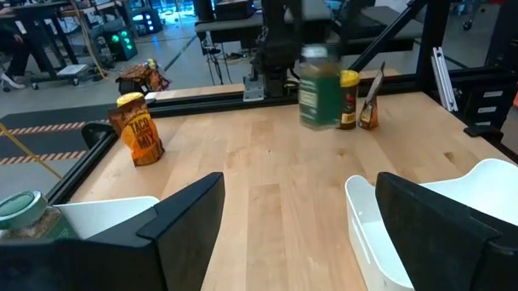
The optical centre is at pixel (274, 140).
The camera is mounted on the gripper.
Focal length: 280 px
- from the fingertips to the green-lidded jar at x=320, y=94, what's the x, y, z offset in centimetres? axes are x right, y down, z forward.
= (4.8, -7.7, 23.8)
